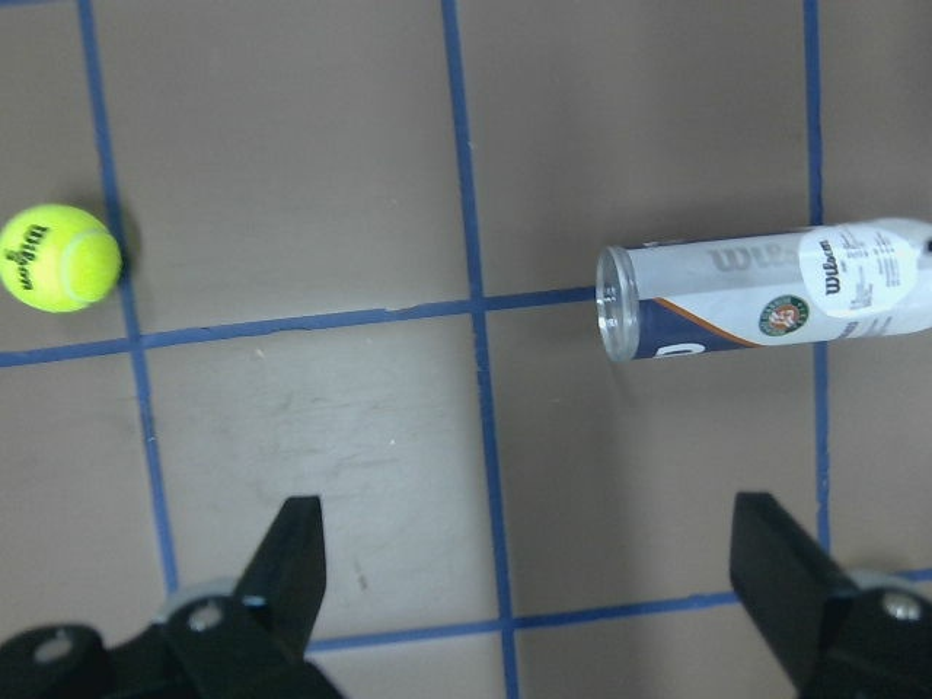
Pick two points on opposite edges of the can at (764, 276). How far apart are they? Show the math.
True size ≈ 6.7 cm
Opposite edges: (761, 236), (771, 345)
Size in the image = sqrt((771 - 761)^2 + (345 - 236)^2) = 109 px
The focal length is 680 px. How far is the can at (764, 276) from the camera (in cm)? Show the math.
Distance from the camera = focal length * true size / size in the image = 680 * 6.7 / 109 = 41.8 cm
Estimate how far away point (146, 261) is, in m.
0.46
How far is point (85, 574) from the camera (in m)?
0.49
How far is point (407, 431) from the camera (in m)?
0.48
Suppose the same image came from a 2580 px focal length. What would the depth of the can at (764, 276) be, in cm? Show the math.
Distance from the camera = focal length * true size / size in the image = 2580 * 6.7 / 109 = 158.6 cm
